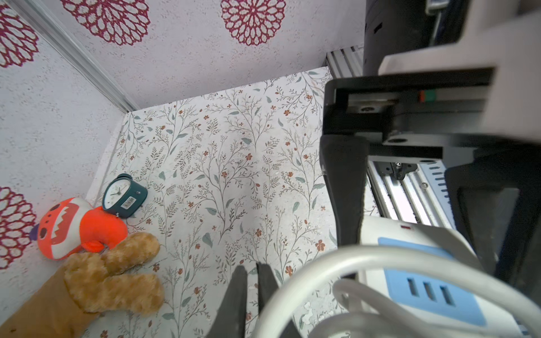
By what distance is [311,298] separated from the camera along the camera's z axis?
329mm

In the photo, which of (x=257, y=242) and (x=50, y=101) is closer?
(x=257, y=242)

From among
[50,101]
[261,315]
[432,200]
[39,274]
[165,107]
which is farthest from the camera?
[165,107]

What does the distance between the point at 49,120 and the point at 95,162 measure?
14.3 centimetres

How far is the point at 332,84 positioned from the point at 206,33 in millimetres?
582

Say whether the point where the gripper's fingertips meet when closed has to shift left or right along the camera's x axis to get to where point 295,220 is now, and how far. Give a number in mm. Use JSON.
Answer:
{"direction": "right", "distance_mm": 79}

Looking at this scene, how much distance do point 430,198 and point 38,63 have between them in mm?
927

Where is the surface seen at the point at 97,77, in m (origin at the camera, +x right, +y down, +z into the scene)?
(-0.515, -0.270, 0.611)

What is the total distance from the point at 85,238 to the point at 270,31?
0.677 meters

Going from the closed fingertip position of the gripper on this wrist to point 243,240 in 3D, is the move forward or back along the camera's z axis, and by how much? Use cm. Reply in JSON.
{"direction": "forward", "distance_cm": 30.8}

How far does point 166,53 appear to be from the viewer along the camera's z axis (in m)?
0.593

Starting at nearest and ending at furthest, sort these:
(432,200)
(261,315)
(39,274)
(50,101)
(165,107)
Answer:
1. (261,315)
2. (432,200)
3. (39,274)
4. (50,101)
5. (165,107)

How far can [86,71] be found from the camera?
58.5cm

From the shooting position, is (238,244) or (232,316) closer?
(232,316)

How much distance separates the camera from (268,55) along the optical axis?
1.985ft

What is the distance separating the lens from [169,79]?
667mm

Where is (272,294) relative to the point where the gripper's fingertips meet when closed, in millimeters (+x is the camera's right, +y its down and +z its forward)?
(6, -6, -25)

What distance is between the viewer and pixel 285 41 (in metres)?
0.570

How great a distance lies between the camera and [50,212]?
0.437m

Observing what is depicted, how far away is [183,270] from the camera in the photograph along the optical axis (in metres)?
0.403

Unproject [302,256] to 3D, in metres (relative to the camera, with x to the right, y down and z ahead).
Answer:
(0.085, 0.161, 0.363)

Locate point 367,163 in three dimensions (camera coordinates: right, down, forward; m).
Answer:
(0.056, -0.002, 0.097)

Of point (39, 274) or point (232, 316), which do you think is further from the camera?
point (39, 274)

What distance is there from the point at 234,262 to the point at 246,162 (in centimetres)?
21.7

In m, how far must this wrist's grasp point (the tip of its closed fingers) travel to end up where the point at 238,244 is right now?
0.325

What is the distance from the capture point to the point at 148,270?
0.418 meters

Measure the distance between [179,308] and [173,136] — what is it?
1.390 feet
